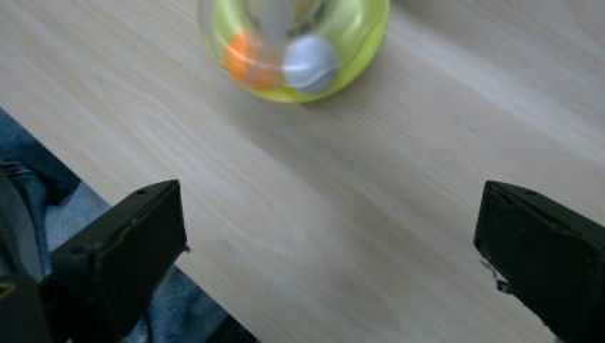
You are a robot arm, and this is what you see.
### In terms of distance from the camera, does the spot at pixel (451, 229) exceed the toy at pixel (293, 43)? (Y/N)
Y.

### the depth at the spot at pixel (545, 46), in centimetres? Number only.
15.7

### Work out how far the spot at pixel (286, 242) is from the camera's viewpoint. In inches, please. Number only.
7.2

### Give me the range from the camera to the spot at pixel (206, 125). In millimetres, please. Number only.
197

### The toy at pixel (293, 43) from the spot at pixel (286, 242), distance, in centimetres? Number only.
11.0

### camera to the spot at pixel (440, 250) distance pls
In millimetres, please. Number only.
165

